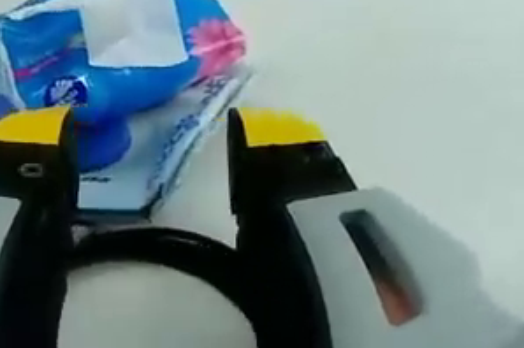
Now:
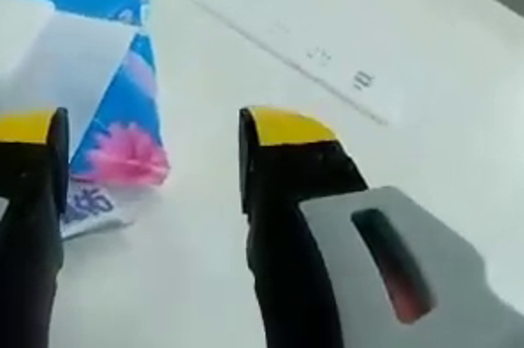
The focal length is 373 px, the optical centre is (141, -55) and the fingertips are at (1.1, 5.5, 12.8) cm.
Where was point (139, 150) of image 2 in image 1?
[216, 32]
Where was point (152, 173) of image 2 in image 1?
[234, 44]
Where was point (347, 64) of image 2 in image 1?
out of view
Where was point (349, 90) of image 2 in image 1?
out of view
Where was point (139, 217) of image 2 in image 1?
[249, 75]
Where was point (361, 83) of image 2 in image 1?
out of view
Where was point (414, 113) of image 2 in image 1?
out of view
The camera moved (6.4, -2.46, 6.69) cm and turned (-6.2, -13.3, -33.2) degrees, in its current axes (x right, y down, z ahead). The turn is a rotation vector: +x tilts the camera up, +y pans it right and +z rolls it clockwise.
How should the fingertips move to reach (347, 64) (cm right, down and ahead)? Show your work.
Match in image 1: out of view, so can't triangulate
Depth by eye ≈ 28.1 cm
Right of the camera ≈ 18.2 cm
Down from the camera ≈ 10.5 cm
From the fingertips = (right, down, depth) − fingertips = (18.2, 10.5, 28.1) − (1.1, 5.5, 12.8) = (17.1, 5.0, 15.3) cm
Would the fingertips close on that exact spot? no
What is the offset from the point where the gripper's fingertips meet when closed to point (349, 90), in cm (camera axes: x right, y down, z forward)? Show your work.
Match in image 1: out of view, so can't triangulate
Depth by eye ≈ 24.9 cm
Right of the camera ≈ 16.6 cm
Down from the camera ≈ 11.6 cm
From the fingertips = (right, down, depth) − fingertips = (16.6, 11.6, 24.9) − (1.1, 5.5, 12.8) = (15.5, 6.1, 12.1) cm
Would the fingertips close on that exact spot? no
